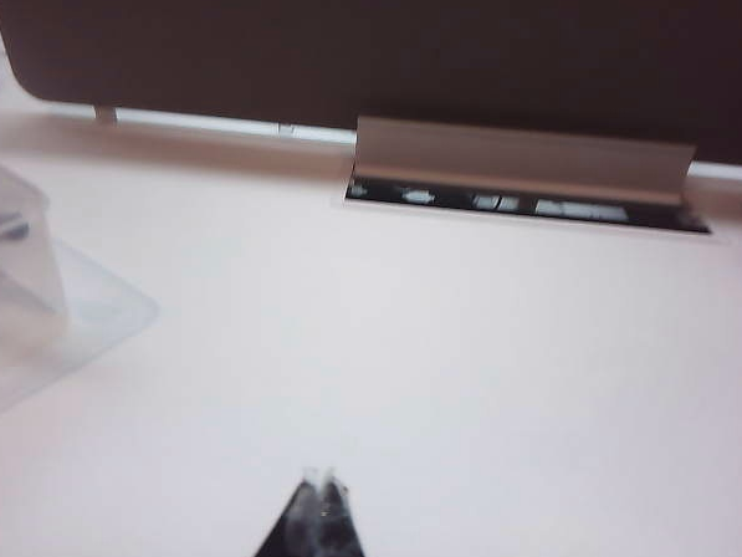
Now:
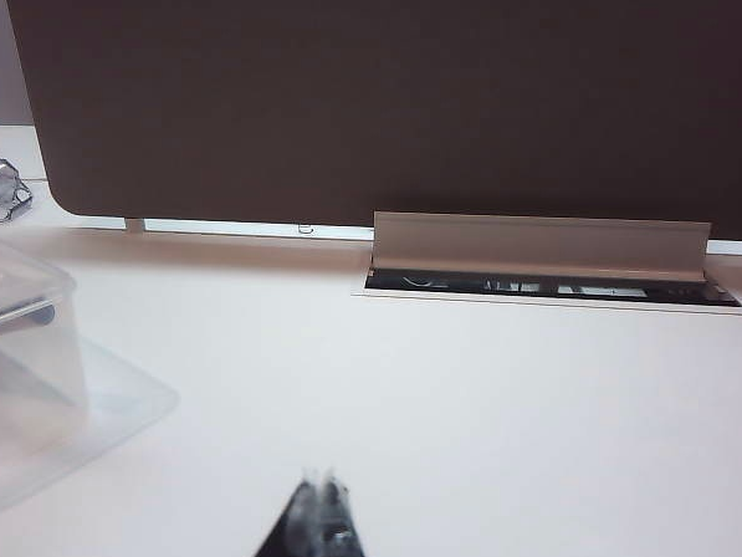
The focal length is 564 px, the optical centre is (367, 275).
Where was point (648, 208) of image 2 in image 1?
[636, 128]
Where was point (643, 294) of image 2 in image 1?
[623, 216]
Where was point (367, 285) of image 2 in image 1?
[347, 195]
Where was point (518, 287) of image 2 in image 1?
[497, 203]
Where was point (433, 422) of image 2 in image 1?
[405, 341]
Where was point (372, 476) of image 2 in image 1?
[345, 393]
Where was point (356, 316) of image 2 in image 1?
[335, 229]
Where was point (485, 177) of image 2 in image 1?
[475, 86]
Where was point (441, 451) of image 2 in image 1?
[412, 371]
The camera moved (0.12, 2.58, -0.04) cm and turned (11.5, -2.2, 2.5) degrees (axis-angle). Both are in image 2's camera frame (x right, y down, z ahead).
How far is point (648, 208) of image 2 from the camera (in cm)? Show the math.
Same point in image 1: (636, 128)
Lens distortion: small
Without the rotation = (636, 128) rotated by (-11.5, 2.2, -2.5) degrees = (649, 231)
Shift in y = 231 - 208 = 23 px
Pixels from centre = 231 - 275 = -44 px
Depth = (focal length * move down - pixels from centre * move ahead) / shift = (564 * 2.58 - (-44) * (-0.04)) / 23 = (1455.12 - 1.76) / 23 = 1453.36 / 23 = 63.2 cm
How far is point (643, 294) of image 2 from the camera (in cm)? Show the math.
Same point in image 1: (623, 216)
Lens distortion: small
Without the rotation = (623, 216) rotated by (-11.5, 2.2, -2.5) degrees = (648, 318)
Shift in y = 318 - 294 = 24 px
Pixels from centre = 318 - 275 = 43 px
Depth = (focal length * move down - pixels from centre * move ahead) / shift = (564 * 2.58 - 43 * (-0.04)) / 24 = (1455.12 - (-1.72)) / 24 = 1456.84 / 24 = 60.7 cm
